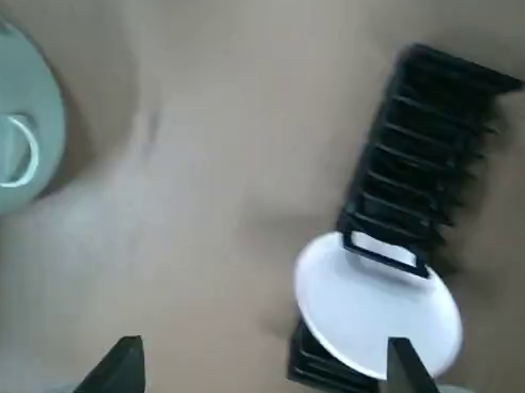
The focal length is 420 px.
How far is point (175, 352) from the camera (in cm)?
57.0
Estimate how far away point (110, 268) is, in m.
0.548
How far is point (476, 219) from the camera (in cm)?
51.1
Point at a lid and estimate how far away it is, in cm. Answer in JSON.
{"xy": [357, 301], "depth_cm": 44.7}
